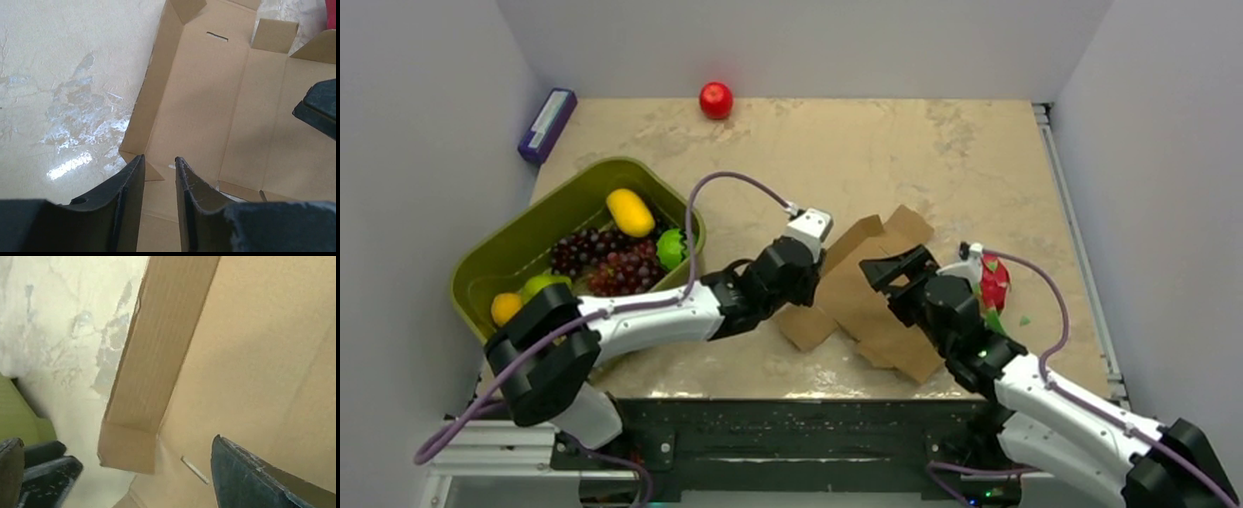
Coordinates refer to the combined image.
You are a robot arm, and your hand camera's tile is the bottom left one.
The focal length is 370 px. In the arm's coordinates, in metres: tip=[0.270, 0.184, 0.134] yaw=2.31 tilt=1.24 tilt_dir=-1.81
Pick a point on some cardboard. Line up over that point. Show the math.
Cardboard: at (281, 338)
Where the gripper would land: (291, 435)
Gap right in the image ~ -0.005 m
Gap up in the image ~ 0.056 m
Image right, in the arm's axes = (cos(yaw), sin(yaw)) = (cos(2.31), sin(2.31)) = (-0.674, 0.739)
Image up, in the arm's axes = (-sin(yaw), cos(yaw)) = (-0.739, -0.674)
Move = gap right * image right + gap up * image up = -0.005 * (-0.674, 0.739) + 0.056 * (-0.739, -0.674) = (-0.038, -0.041) m
Target = tip + move = (0.270, 0.184) + (-0.038, -0.041) = (0.232, 0.143) m
Length of the move = sqrt((-0.038)**2 + (-0.041)**2) = 0.056 m
Lined up before the move (within 0.02 m)? 0.056 >= 0.02, so no
